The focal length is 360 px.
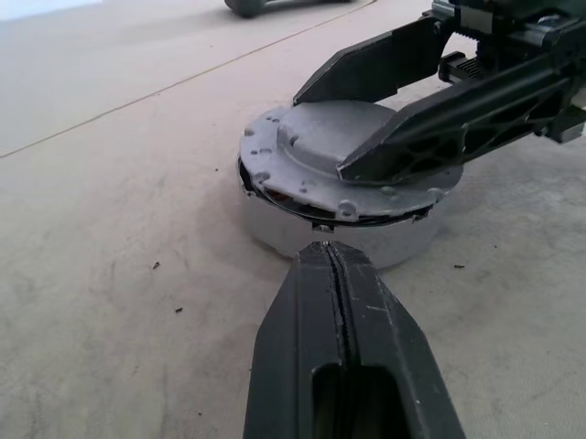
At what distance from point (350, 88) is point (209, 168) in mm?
90

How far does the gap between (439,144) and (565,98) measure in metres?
0.044

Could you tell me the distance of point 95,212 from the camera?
0.596ft

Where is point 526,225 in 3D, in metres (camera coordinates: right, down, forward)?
(0.110, 0.001, 0.167)

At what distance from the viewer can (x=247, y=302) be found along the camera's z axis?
0.139m

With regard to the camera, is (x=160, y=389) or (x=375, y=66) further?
(x=375, y=66)

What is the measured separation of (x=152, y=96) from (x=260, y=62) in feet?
0.348

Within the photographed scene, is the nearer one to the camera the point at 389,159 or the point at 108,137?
the point at 389,159

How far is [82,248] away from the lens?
0.163 metres

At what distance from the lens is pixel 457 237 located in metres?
0.161

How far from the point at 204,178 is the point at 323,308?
0.151 meters

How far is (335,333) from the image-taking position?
0.194 ft

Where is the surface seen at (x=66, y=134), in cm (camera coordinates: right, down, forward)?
(-15.7, -6.1, 24.6)

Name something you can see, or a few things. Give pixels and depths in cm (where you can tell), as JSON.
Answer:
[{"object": "lid", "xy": [328, 131], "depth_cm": 14.9}, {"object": "motor housing", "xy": [339, 236]}]

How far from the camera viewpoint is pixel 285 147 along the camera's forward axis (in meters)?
0.149

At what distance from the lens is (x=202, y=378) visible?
11.5 cm

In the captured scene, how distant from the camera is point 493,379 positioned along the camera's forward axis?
0.374 feet

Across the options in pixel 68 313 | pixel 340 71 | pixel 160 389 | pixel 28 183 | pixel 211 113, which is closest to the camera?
pixel 160 389
